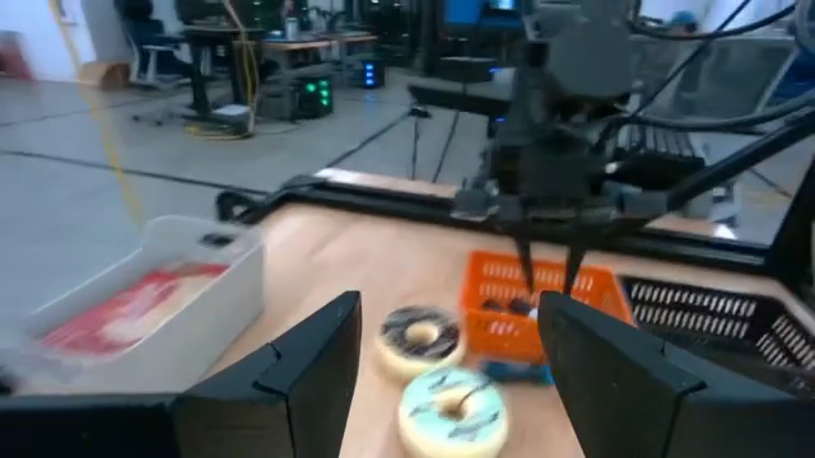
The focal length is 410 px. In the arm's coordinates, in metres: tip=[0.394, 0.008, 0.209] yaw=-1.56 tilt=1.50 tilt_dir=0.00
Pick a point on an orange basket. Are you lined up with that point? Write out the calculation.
Orange basket: pixel (502, 332)
Where the gripper would land, going straight down: below the picture
Offset right in the picture ~ 0.082 m
Offset up in the picture ~ 0.211 m
Picture right, in the arm's axes = (cos(yaw), sin(yaw)) = (cos(-1.56), sin(-1.56)) = (0.011, -1.000)
Picture up, in the arm's axes = (-sin(yaw), cos(yaw)) = (1.000, 0.011)
Move = offset right * picture right + offset up * picture up = 0.082 * (0.011, -1.000) + 0.211 * (1.000, 0.011) = (0.212, -0.080) m
New position = tip + move = (0.394, 0.008) + (0.212, -0.080) = (0.606, -0.072) m
Distance to move = sqrt(0.212**2 + (-0.080)**2) = 0.227 m
Lined up (within 0.02 m)? 0.227 >= 0.02, so no
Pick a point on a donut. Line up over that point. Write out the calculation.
Donut: pixel (453, 419)
Where the gripper would land, going straight down: below the picture
Offset right in the picture ~ 0.032 m
Offset up in the picture ~ 0.132 m
Picture right, in the arm's axes = (cos(yaw), sin(yaw)) = (cos(-1.56), sin(-1.56)) = (0.011, -1.000)
Picture up, in the arm's axes = (-sin(yaw), cos(yaw)) = (1.000, 0.011)
Move = offset right * picture right + offset up * picture up = 0.032 * (0.011, -1.000) + 0.132 * (1.000, 0.011) = (0.132, -0.031) m
New position = tip + move = (0.394, 0.008) + (0.132, -0.031) = (0.526, -0.023) m
Distance to move = sqrt(0.132**2 + (-0.031)**2) = 0.136 m
Lined up before the move (within 0.02 m)? 0.136 >= 0.02, so no
